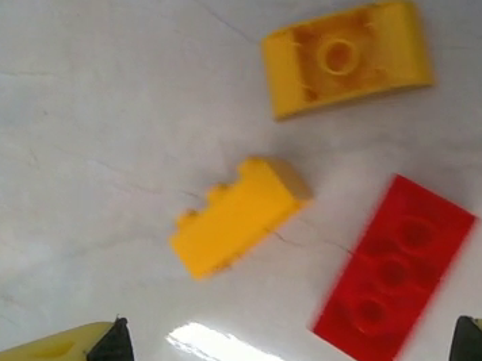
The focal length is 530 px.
Would the red curved lego @ (410, 244) appear on the left or right if this photo were shown mirrored? -> Left.
Suppose the red curved lego @ (410, 244) was the goal and the gripper had been traveling to the right as the camera sees it. Has it overshot or stopped short? -> Stopped short.
Would a small pan to the right move the yellow lego @ (359, 52) closer to the edge of the picture? -> No.
Scanning upward from the bottom edge of the image, which of the red curved lego @ (410, 244) or the yellow lego @ (359, 52) do you hit first? -> The red curved lego.
If objects in the photo were listed from top to bottom, which of the red curved lego @ (410, 244) or the yellow lego @ (359, 52) would come later? -> The red curved lego.
